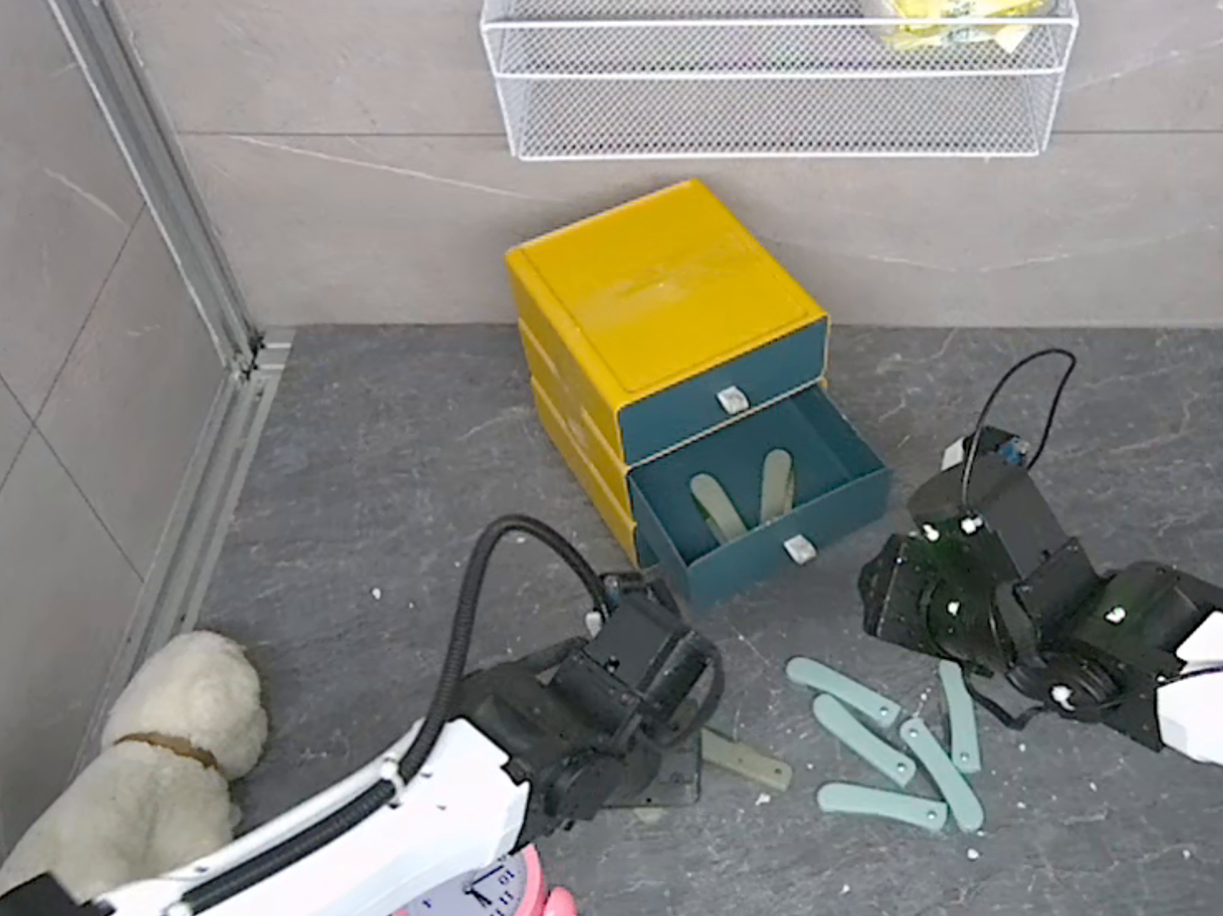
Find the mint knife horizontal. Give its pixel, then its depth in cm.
(872, 802), 91.4 cm
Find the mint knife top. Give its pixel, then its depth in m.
(841, 689), 0.976 m
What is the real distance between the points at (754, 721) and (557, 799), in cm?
39.2
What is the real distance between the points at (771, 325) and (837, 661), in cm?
28.4
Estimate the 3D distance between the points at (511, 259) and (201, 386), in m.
0.440
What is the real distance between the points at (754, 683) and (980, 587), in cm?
38.6
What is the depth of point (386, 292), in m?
1.228
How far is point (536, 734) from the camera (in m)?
0.587
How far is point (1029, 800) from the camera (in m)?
0.922
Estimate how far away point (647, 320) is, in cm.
93.3
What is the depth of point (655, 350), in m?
0.916
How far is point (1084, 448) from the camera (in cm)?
114.1
